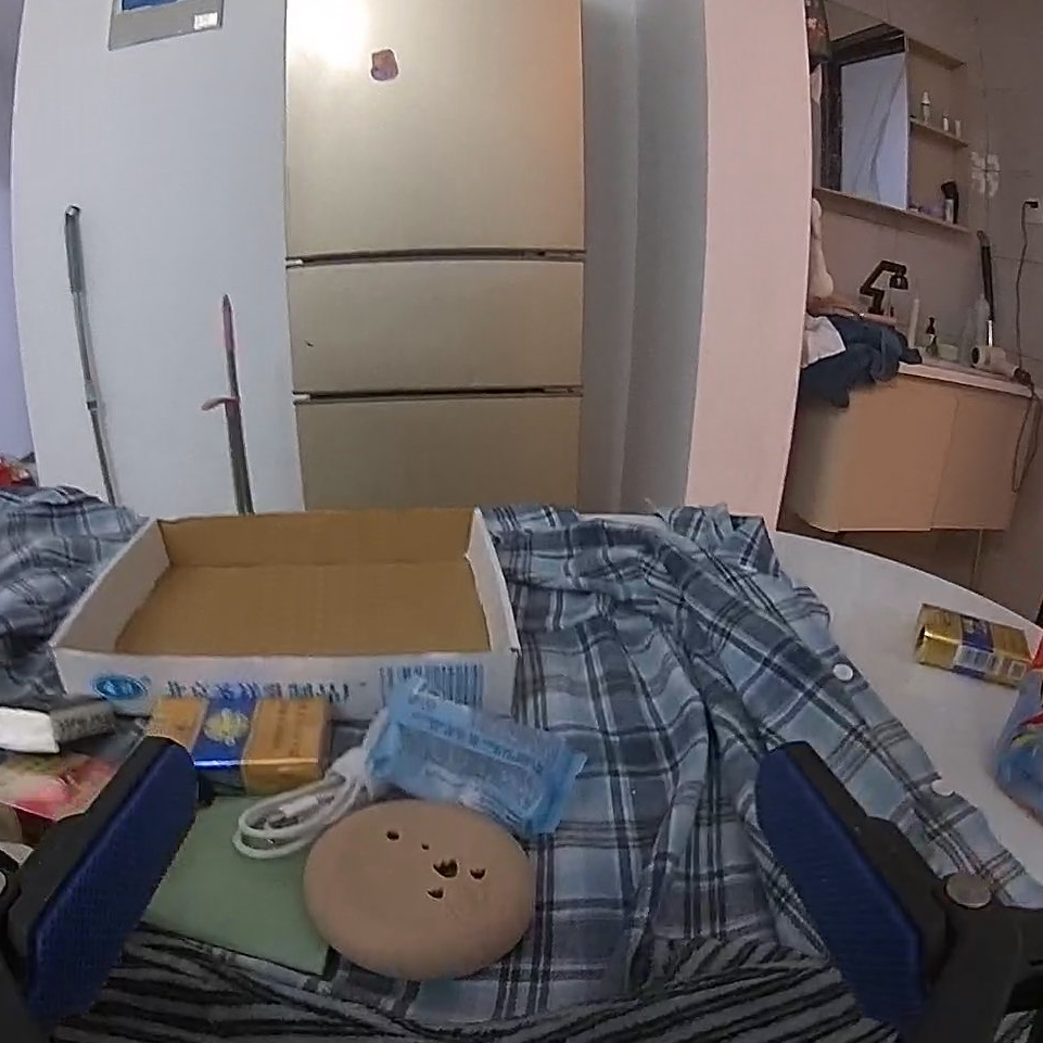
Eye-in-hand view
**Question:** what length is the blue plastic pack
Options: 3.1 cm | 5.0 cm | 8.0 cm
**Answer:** 8.0 cm

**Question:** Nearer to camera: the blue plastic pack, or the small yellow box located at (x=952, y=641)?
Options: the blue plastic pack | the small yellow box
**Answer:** the blue plastic pack

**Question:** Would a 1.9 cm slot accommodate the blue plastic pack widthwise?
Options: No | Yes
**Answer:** No

